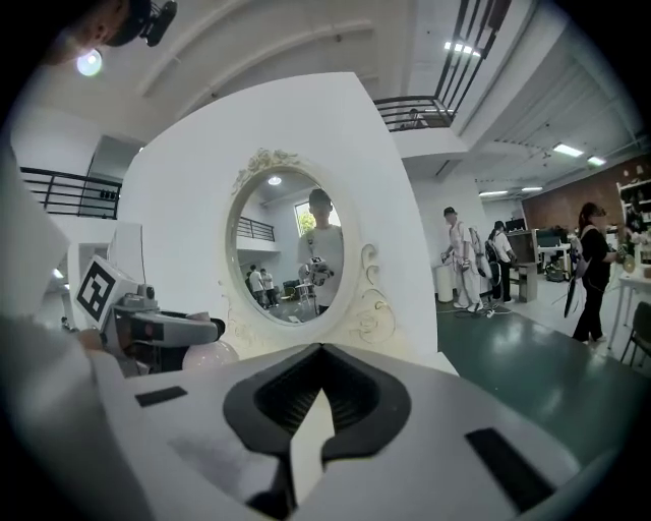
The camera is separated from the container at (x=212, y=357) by 5.1 inches.
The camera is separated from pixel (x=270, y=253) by 21.5 inches.
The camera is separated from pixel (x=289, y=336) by 19.6 inches.
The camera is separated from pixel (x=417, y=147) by 61.2 inches.
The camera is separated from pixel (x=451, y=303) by 95.3 inches.
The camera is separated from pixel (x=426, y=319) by 16.4 inches.
